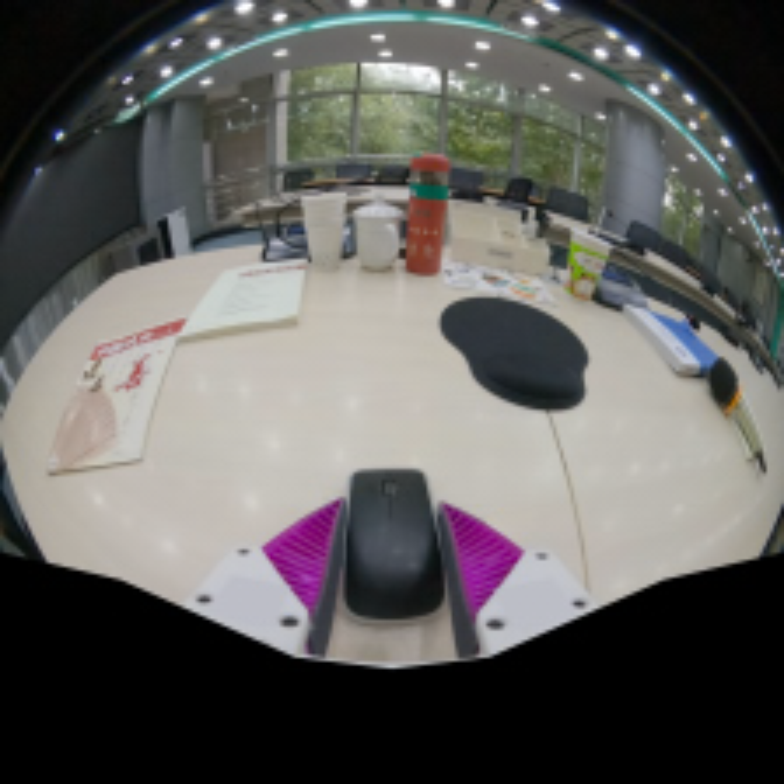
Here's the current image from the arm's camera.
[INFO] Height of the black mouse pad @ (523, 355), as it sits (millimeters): 16
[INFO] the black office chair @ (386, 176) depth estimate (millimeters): 2329
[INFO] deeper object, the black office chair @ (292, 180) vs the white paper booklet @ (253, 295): black office chair
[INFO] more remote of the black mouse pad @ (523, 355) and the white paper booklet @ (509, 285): white paper booklet
